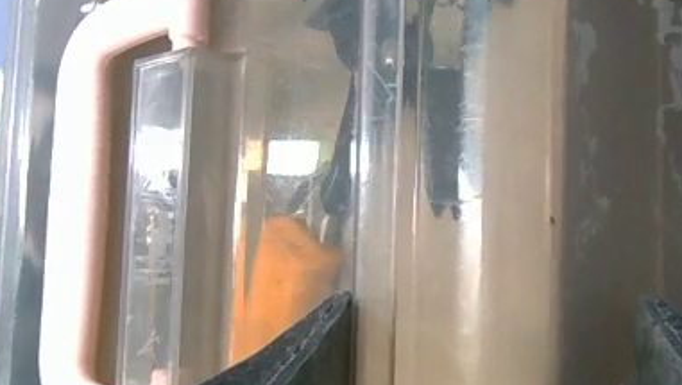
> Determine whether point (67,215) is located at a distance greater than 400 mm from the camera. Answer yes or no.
no
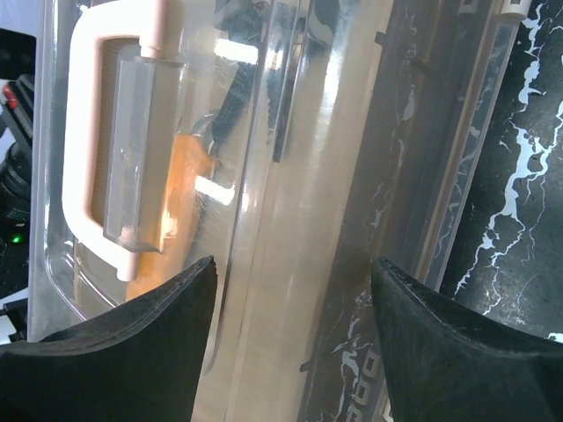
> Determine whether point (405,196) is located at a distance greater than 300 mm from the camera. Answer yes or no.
no
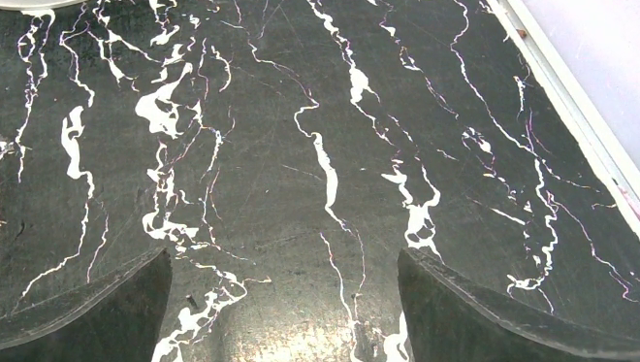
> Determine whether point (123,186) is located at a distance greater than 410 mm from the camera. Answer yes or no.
no
